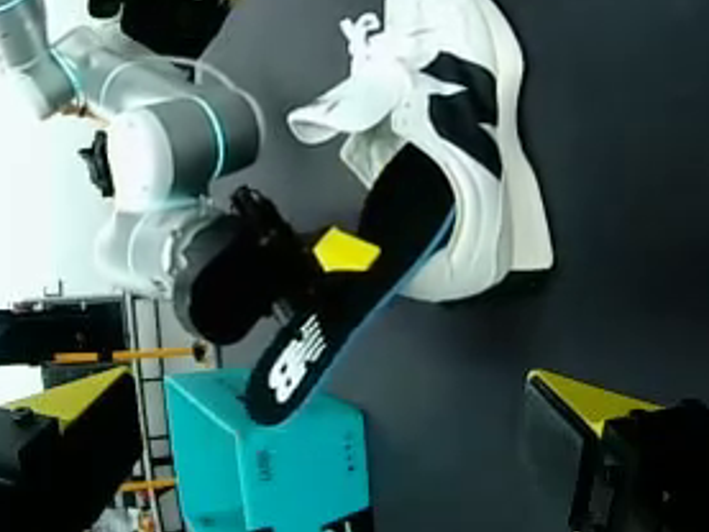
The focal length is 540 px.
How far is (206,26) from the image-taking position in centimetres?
231.4

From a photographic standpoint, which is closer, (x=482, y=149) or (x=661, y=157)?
(x=661, y=157)

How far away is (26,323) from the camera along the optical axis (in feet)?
7.224

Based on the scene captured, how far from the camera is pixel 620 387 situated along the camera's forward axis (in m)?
0.335

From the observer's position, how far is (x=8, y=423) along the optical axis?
6.7 centimetres

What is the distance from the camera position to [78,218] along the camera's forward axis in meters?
2.979

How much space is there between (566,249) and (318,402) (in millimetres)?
401

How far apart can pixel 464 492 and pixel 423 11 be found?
1.408ft

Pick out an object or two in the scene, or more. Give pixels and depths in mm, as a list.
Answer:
- shoe [446,126]: 355 mm

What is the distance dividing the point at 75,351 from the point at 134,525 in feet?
3.928

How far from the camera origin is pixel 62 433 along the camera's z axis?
0.073 m

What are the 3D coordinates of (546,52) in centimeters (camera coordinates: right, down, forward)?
(14.5, -15.4, 36.2)

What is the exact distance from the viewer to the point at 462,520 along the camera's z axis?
483mm

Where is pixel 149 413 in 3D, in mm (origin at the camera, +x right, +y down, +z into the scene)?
(-1276, 974, 3191)

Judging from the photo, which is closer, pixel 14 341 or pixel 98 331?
pixel 14 341

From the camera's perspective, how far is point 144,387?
10.382 ft

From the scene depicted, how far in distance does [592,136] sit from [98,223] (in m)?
3.212
